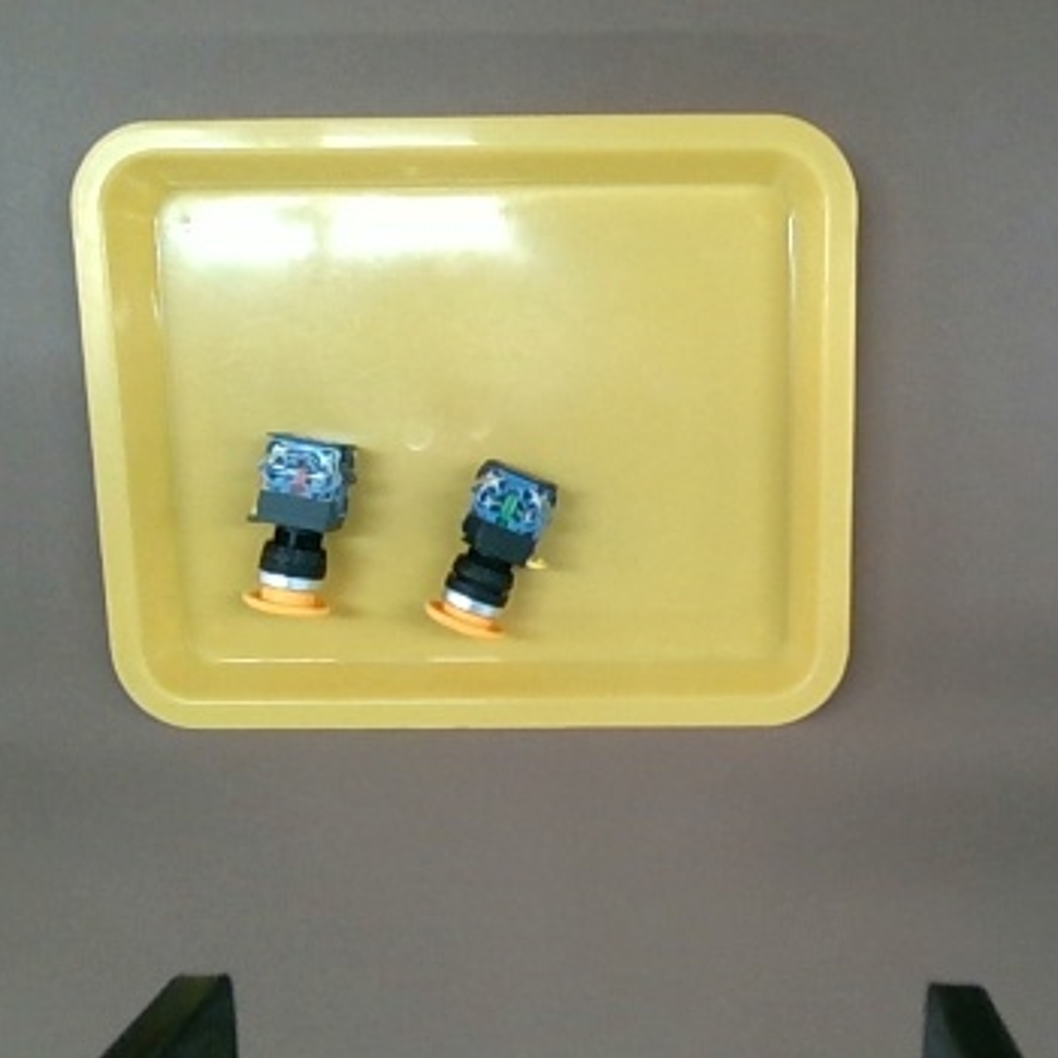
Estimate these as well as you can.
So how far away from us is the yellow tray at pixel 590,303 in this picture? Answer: 52.8 cm.
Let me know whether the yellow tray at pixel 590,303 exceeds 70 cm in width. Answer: No.
